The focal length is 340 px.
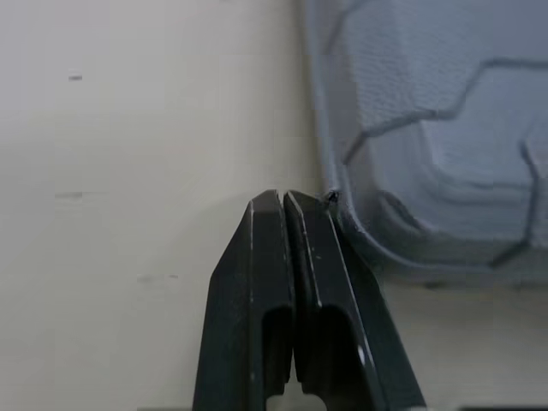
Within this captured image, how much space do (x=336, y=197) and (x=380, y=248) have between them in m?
0.015

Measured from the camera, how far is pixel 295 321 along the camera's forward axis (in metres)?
0.060

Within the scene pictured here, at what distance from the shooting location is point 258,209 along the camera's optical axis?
74 millimetres

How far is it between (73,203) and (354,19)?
0.099 meters

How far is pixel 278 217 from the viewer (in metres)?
0.071

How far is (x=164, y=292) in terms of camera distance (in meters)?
0.094

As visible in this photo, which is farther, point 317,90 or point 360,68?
point 317,90

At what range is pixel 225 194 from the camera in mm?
107

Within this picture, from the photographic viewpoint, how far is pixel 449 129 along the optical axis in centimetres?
6.3

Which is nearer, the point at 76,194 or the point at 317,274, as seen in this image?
the point at 317,274

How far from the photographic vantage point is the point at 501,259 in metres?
0.066

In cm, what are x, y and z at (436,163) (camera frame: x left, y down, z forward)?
(-2.9, -0.8, 6.1)

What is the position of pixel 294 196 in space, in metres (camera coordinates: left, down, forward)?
(-0.005, -0.002, 0.079)

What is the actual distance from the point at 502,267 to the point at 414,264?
0.019 meters

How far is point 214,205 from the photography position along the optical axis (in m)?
0.106

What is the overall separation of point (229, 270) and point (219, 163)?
0.188 feet

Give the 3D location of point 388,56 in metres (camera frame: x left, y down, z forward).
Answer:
(-0.024, -0.031, 0.070)

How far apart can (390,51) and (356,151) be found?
2.2 cm

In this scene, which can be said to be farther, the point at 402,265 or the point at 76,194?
the point at 76,194

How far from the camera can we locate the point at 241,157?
0.373 feet
